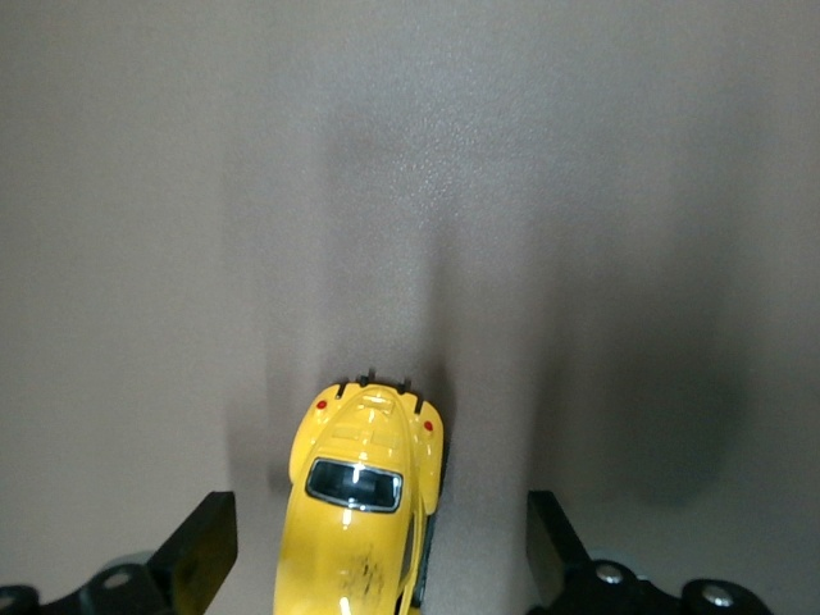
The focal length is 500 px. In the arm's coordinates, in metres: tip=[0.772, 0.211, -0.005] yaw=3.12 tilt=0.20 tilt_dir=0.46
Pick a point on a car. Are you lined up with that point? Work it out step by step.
Car: pixel (364, 506)
Where the gripper would land: (382, 500)
Offset right in the picture ≈ 0.003 m
Offset up in the picture ≈ 0.015 m
Picture right, in the arm's axes = (cos(yaw), sin(yaw)) = (cos(3.12), sin(3.12)) = (-1.000, 0.022)
Picture up, in the arm's axes = (-sin(yaw), cos(yaw)) = (-0.022, -1.000)
Move = offset right × picture right + offset up × picture up = 0.003 × (-1.000, 0.022) + 0.015 × (-0.022, -1.000) = (-0.003, -0.015) m
Goal = tip + move = (0.772, 0.211) + (-0.003, -0.015) = (0.769, 0.196) m
Length of the move = √((-0.003)² + (-0.015)²) = 0.015 m
Lined up (within 0.02 m)? 0.015 < 0.02, so yes
